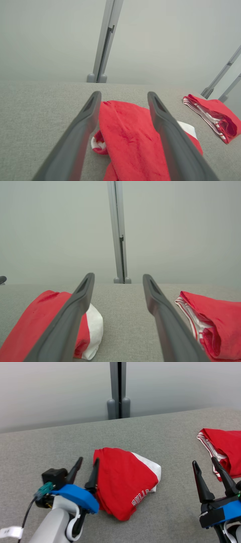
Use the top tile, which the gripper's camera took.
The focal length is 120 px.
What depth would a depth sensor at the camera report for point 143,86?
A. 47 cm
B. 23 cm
A
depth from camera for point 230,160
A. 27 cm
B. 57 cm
A
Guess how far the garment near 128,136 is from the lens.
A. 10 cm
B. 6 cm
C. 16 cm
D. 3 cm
C
